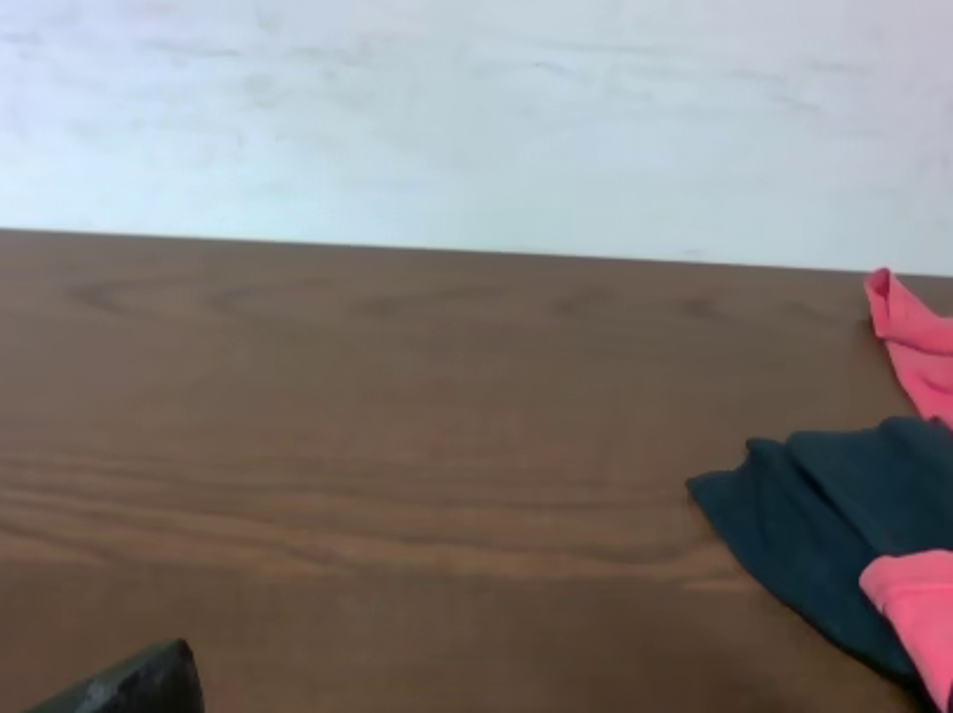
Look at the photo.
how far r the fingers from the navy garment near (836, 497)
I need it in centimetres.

~28.1 cm

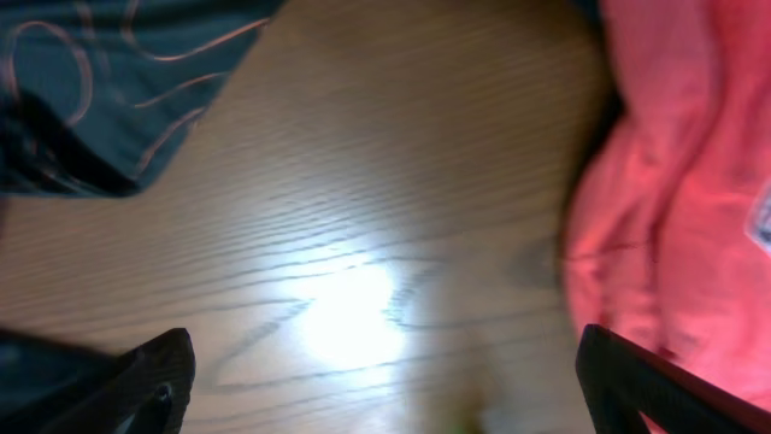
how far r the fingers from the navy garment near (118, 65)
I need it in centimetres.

~21.1 cm

